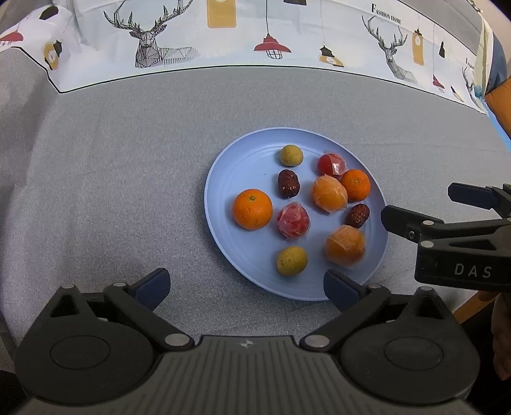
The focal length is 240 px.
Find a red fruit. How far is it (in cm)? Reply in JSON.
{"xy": [293, 222], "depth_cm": 21.0}
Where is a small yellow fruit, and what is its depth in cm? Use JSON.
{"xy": [291, 261], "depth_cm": 20.2}
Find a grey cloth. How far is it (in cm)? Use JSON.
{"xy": [105, 167], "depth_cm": 24.6}
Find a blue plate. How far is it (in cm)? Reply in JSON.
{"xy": [249, 163], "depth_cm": 26.4}
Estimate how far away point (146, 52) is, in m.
0.353
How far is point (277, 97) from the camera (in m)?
0.340
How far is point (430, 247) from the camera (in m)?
0.086
